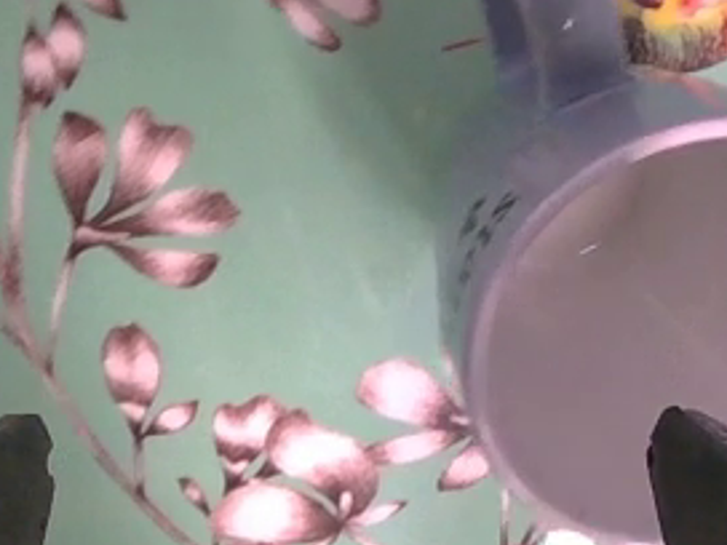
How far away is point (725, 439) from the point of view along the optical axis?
12.3cm

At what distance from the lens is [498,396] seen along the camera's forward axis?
15.1 centimetres

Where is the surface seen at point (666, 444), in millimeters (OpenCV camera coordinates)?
(41, 23, 141)

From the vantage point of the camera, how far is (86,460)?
0.247 meters

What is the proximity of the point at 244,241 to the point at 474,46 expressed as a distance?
0.210ft

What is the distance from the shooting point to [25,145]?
0.216 meters

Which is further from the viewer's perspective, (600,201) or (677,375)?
(600,201)

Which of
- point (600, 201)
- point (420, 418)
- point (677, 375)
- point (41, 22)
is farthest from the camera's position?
point (420, 418)

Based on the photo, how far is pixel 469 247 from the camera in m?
0.155

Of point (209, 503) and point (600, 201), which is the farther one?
point (209, 503)

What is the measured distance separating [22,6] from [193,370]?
86mm

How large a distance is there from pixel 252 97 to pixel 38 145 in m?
0.045

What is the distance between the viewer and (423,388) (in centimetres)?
24.8

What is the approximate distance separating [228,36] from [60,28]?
33mm

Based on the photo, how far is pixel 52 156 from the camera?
0.713 feet

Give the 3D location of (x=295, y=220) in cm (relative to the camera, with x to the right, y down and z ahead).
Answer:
(-1.5, -1.1, 22.8)

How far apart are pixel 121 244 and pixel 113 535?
0.254ft

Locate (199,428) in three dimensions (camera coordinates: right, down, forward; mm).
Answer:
(-39, 37, 246)

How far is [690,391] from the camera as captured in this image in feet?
0.596

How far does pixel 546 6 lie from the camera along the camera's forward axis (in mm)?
148

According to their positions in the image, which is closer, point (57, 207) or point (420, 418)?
point (57, 207)

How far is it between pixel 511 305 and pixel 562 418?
0.029m

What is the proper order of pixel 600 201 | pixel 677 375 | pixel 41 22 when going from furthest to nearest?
pixel 600 201 → pixel 41 22 → pixel 677 375
